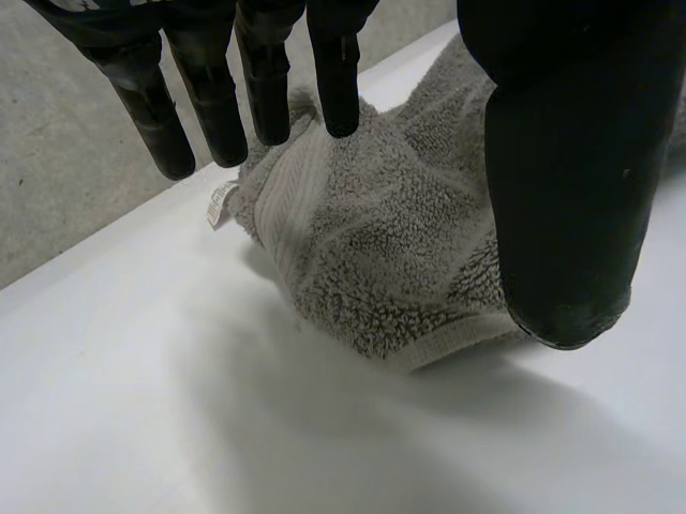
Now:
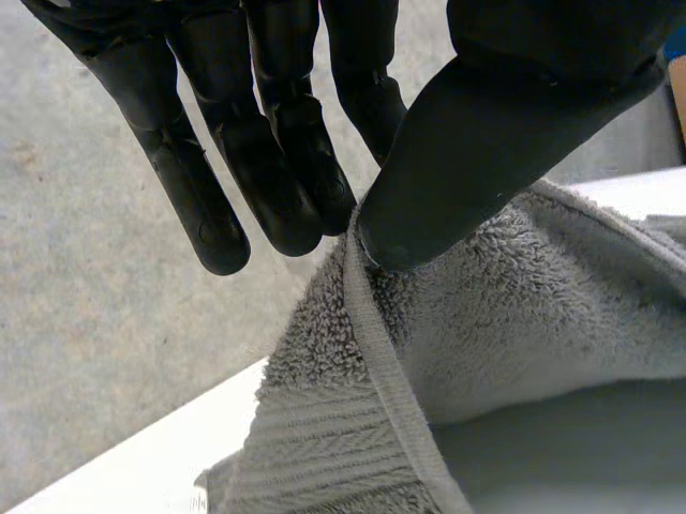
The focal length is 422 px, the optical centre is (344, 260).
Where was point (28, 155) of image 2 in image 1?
out of view
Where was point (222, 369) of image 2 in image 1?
[102, 213]
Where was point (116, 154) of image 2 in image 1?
out of view
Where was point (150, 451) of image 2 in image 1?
[23, 295]
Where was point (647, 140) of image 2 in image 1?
out of view
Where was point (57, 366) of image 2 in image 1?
out of view
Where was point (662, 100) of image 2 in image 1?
out of view
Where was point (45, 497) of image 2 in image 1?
out of view
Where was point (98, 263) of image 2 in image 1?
out of view
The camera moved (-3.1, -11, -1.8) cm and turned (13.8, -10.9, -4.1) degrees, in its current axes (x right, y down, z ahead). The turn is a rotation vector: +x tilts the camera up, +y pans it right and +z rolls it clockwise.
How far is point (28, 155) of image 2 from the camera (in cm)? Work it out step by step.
Match in image 1: out of view, so can't triangulate
Estimated depth ≈ 55.3 cm
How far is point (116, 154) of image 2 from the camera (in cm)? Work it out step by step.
Match in image 1: out of view, so can't triangulate
Estimated depth ≈ 59.7 cm
